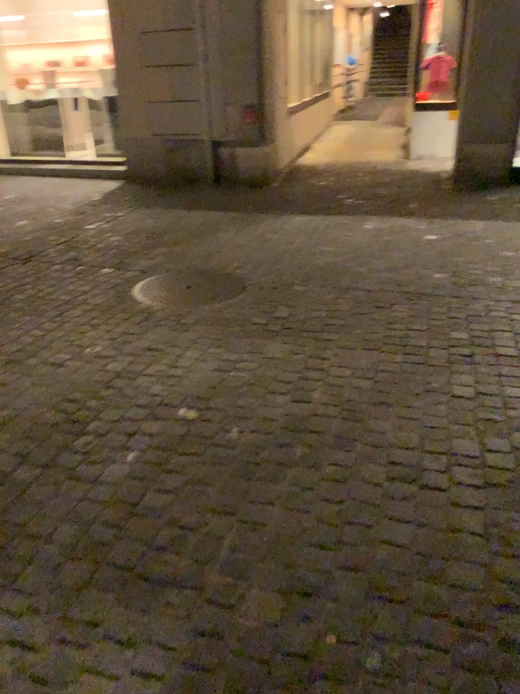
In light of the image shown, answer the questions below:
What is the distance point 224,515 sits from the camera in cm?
178

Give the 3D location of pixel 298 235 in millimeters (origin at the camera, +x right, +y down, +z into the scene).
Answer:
(326, -864, 4797)

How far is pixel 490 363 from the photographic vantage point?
2.64 m

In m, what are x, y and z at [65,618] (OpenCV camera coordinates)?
(-0.50, 0.71, 1.47)

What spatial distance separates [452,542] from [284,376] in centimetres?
108

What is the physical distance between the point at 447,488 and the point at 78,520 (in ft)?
3.86

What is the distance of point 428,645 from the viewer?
54.4 inches

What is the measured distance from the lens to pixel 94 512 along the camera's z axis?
181 centimetres

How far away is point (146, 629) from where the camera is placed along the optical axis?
4.72 feet

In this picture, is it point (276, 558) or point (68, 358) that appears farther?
point (68, 358)

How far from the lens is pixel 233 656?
1.37 metres

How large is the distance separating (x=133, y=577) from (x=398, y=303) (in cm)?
230

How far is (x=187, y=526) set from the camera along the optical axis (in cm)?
174

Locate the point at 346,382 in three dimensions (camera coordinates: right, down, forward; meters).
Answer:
(0.38, 0.19, 2.51)

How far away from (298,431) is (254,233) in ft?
9.93

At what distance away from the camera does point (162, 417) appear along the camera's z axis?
2275 mm

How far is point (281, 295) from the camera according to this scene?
3549mm

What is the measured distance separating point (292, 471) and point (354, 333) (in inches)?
47.0

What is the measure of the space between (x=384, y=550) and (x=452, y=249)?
3165 millimetres

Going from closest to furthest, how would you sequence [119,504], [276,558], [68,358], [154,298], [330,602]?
[330,602]
[276,558]
[119,504]
[68,358]
[154,298]

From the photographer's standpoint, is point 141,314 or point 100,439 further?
point 141,314

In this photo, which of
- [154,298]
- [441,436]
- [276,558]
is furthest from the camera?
[154,298]

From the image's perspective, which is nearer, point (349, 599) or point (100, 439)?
point (349, 599)
